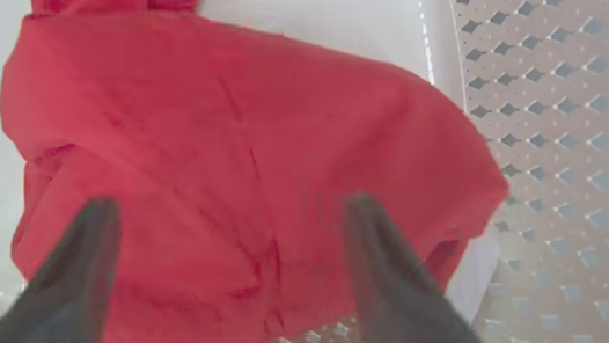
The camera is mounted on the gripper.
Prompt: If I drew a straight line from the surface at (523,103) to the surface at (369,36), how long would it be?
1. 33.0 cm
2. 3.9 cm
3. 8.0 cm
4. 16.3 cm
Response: 3.

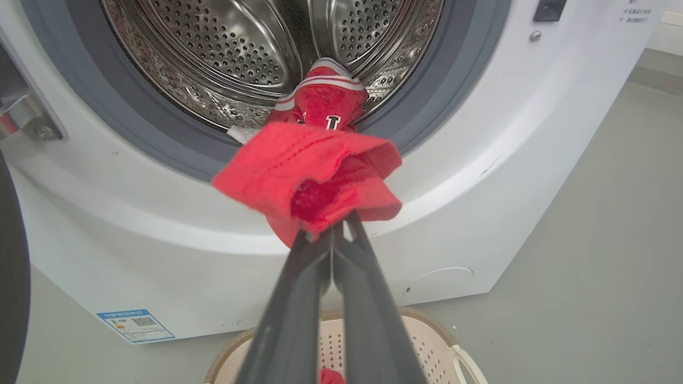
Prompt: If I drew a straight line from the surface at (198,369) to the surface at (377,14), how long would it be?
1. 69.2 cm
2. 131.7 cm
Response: 1.

